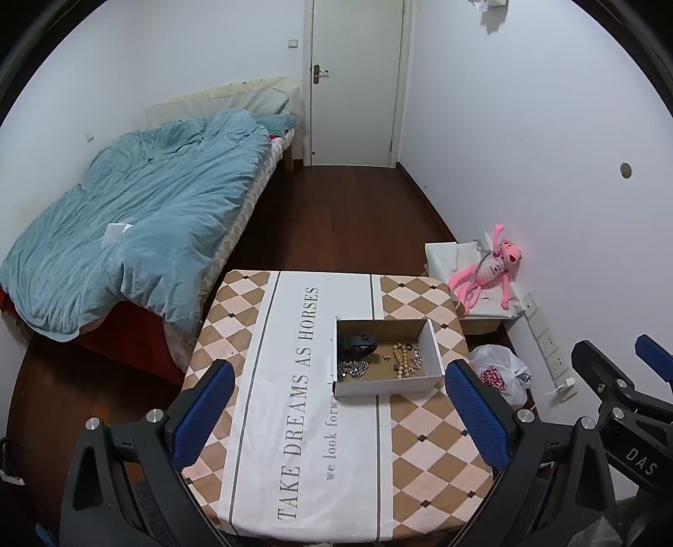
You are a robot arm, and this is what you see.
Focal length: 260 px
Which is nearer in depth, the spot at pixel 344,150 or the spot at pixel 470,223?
spot at pixel 470,223
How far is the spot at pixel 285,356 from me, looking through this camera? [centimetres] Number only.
47.6
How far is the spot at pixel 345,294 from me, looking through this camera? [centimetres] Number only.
59.6
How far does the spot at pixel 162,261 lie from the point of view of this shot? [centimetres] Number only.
46.9
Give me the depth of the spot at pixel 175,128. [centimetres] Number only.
136.7
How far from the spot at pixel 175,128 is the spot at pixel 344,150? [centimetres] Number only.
158.9
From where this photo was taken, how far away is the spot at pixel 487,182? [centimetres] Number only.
102.6
